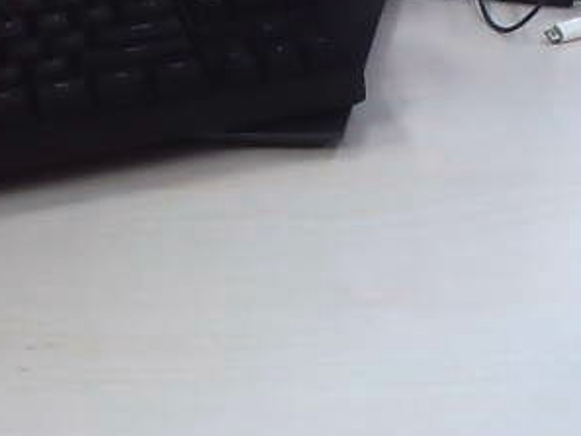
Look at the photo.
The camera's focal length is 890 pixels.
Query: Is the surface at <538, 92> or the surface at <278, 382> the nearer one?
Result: Comparing the surface at <538, 92> and the surface at <278, 382>, the smaller distance from the camera belongs to the surface at <278, 382>.
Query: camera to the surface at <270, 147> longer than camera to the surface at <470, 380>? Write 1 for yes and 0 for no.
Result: 1
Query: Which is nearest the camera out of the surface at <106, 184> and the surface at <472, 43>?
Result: Between the surface at <106, 184> and the surface at <472, 43>, the one more in the foreground is the surface at <106, 184>.
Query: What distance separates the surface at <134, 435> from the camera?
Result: As far as I can tell, the surface at <134, 435> is 0.275m from the camera.
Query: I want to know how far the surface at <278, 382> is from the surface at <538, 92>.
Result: Between the surface at <278, 382> and the surface at <538, 92>, the distance is 0.238m.
